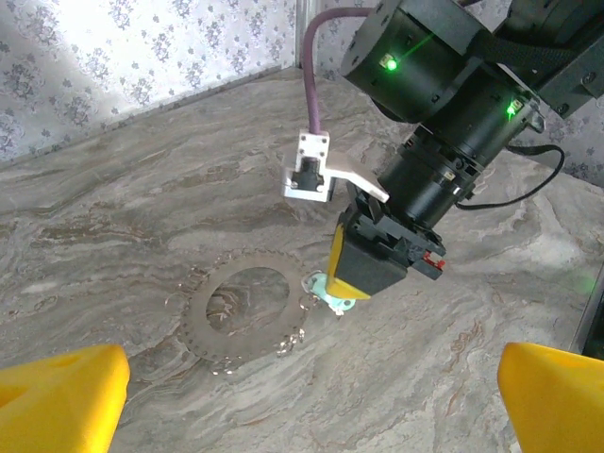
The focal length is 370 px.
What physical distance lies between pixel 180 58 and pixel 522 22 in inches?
24.96

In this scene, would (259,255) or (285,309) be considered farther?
(259,255)

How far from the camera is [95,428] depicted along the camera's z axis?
0.082 m

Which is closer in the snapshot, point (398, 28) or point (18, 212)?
point (398, 28)

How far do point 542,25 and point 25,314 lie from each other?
1.605 ft

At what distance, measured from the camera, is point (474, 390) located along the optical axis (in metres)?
0.333

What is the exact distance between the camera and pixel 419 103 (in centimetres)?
22.9

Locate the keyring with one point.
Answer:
(247, 350)

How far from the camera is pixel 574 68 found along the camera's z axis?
0.643 feet

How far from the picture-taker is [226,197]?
51.3cm

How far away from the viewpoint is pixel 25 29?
51.1cm

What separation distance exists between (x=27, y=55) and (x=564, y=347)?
77.1cm

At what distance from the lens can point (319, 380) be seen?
0.333 meters

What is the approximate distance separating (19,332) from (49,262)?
0.089 m

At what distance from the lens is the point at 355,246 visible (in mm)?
277

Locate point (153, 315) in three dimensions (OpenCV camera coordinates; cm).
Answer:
(-15.5, 8.9, 37.3)

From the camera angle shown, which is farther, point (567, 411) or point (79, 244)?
point (79, 244)

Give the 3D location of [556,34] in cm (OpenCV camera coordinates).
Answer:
(13.6, -10.5, 19.9)
